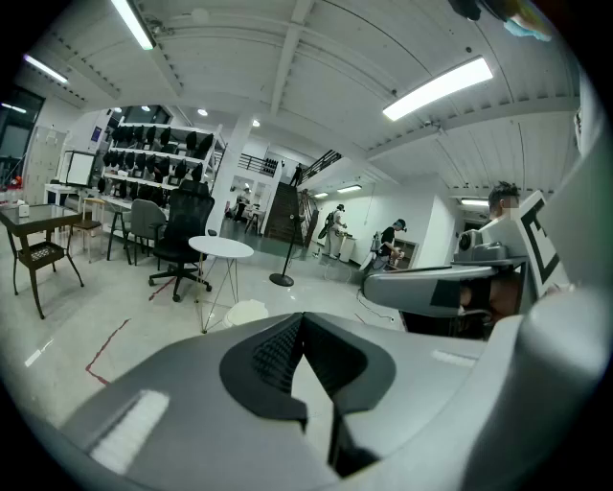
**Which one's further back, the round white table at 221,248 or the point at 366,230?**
The point at 366,230

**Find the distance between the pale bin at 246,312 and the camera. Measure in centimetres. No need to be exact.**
76 centimetres

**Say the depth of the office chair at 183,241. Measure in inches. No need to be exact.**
52 inches

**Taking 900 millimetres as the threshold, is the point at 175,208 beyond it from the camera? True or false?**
True

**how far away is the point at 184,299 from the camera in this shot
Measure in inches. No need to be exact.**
43 inches

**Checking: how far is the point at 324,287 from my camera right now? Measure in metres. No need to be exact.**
2.61 metres

